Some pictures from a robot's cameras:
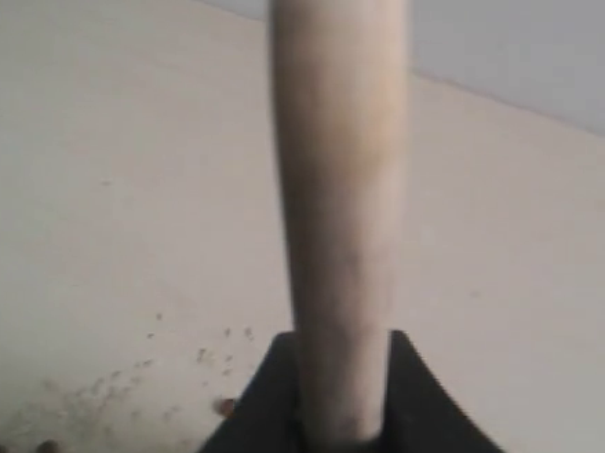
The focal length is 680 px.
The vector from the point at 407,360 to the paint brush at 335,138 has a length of 5.4 cm.
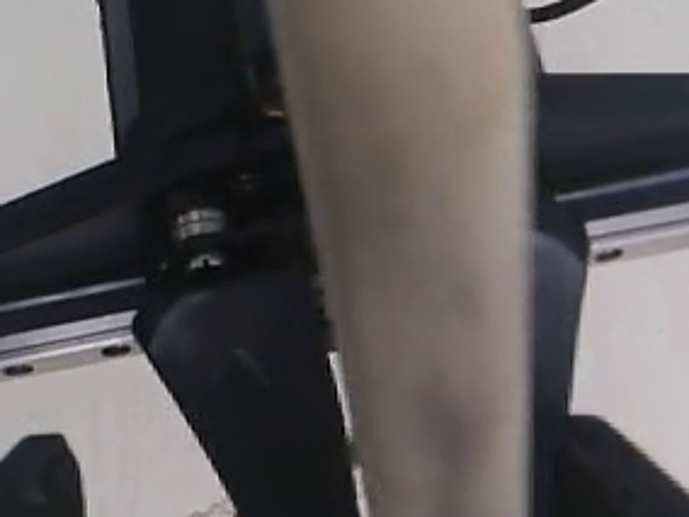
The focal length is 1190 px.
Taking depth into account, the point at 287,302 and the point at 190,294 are 1.1 cm apart.
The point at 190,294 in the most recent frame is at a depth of 13.3 cm.
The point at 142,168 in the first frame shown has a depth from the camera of 41.2 cm.
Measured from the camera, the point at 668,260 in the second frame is 45.6 cm away.
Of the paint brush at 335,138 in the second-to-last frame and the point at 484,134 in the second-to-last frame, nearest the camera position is the paint brush at 335,138 in the second-to-last frame.
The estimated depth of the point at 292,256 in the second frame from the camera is 13.3 cm.
